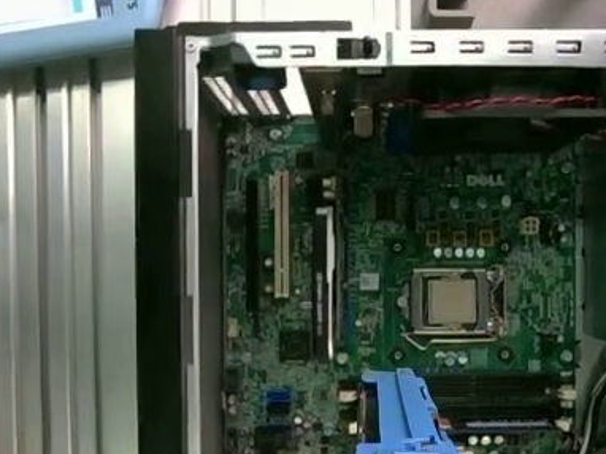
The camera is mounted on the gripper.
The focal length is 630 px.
Depth comparison of point [360, 86] and the motherboard at [418, 289]: the farther is the motherboard at [418, 289].
A string stretched from point [279, 137] to the motherboard at [418, 289] would measure 0.141 m.
The scene depth at point [279, 137] is 0.444 m.
